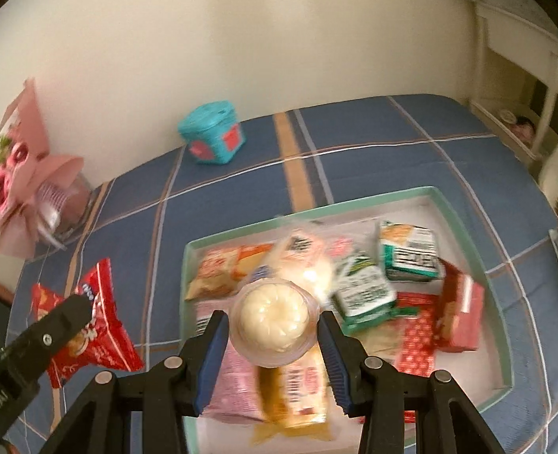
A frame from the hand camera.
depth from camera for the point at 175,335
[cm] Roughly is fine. 22
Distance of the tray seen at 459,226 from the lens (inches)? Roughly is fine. 8
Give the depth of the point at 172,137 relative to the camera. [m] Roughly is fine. 0.44
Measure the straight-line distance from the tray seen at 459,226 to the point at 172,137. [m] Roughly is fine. 0.50
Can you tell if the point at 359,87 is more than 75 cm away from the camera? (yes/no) No.
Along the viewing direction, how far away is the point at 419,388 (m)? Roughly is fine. 0.06
